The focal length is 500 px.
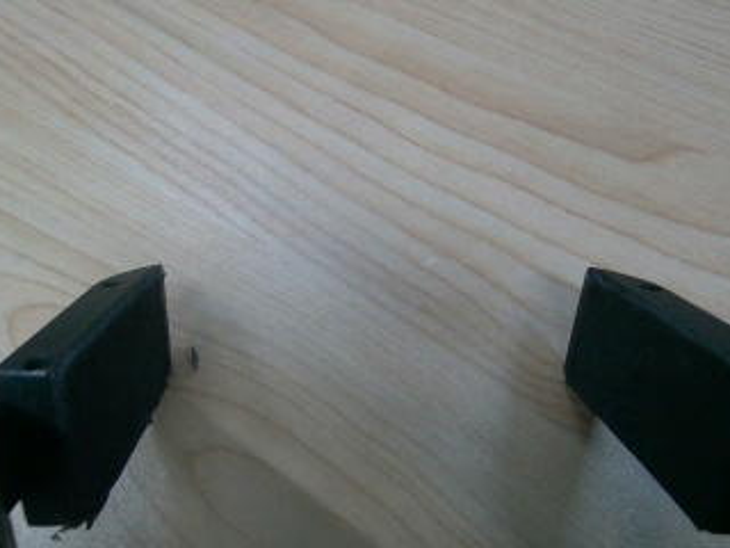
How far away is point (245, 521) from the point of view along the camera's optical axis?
0.282 ft

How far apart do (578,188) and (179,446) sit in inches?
4.28

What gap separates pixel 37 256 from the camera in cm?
10.6

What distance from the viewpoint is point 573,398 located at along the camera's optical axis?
102 millimetres

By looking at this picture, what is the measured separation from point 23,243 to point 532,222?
11.9cm

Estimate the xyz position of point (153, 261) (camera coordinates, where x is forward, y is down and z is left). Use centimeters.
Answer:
(10.8, -0.3, 4.8)

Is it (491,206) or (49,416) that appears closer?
(49,416)

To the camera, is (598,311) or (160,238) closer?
(598,311)

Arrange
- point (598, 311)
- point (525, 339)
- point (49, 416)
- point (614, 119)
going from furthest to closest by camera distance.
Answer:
point (614, 119) → point (525, 339) → point (598, 311) → point (49, 416)

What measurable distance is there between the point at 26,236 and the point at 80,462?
0.236 feet

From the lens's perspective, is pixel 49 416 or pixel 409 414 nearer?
pixel 49 416

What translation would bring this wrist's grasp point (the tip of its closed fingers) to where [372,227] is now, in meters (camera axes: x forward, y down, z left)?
(0.004, -0.019, -0.004)

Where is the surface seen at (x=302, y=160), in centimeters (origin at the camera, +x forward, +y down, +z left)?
(12.4, -2.9, 1.6)

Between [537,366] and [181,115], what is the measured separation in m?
0.107

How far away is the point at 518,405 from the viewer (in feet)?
0.329

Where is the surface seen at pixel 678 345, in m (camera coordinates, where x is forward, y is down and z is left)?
(0.070, 0.010, -0.042)

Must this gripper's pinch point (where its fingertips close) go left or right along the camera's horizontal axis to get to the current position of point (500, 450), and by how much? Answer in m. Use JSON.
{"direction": "right", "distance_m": 0.027}

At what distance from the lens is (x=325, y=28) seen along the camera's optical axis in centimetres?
14.9

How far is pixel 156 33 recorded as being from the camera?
0.143 meters

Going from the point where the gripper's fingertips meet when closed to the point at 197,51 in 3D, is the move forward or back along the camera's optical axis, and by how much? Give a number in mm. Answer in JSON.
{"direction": "forward", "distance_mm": 28}

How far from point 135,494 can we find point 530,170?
4.49 inches

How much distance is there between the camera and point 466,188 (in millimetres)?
124

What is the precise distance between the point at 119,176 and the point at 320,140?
0.051 m

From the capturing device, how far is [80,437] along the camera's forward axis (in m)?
0.060

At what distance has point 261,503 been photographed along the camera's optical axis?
8.8cm

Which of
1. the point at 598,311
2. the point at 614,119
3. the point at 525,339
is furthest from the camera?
the point at 614,119

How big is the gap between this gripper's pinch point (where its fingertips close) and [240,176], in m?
0.044
